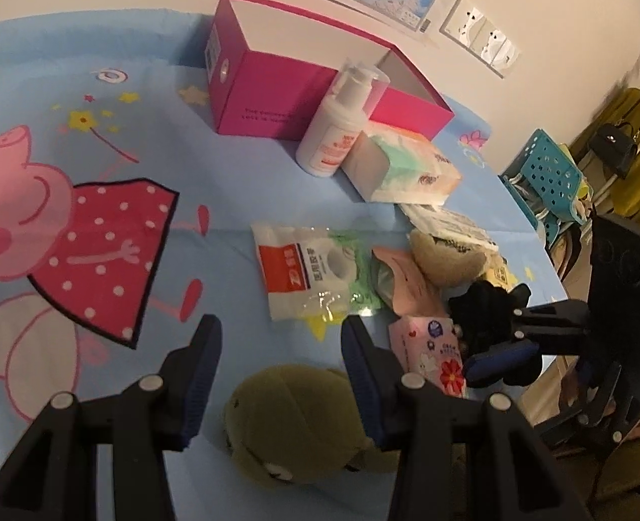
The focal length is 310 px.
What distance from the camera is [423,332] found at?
0.209 meters

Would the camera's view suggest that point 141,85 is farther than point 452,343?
Yes

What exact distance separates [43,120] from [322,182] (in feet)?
0.918

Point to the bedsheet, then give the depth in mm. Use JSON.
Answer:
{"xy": [202, 142], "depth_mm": 248}

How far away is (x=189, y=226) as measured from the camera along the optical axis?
0.647ft

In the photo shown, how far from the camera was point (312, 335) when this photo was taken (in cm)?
19.8

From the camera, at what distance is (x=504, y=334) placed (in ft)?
0.725

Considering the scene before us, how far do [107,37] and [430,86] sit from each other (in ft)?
1.435

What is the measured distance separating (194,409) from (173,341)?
0.301ft

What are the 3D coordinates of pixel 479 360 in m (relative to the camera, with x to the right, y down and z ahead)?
(0.096, 0.059, 0.159)

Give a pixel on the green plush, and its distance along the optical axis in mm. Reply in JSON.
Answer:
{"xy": [298, 427], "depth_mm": 111}

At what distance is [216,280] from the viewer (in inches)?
7.32

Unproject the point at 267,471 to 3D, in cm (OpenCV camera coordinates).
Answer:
(-1.9, 8.8, 10.6)

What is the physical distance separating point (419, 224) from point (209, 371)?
249mm

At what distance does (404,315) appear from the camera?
0.713ft

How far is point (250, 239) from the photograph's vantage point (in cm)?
21.6

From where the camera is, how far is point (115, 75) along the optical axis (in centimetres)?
24.7

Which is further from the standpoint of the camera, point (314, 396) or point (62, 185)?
point (62, 185)

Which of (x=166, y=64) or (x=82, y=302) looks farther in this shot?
(x=166, y=64)
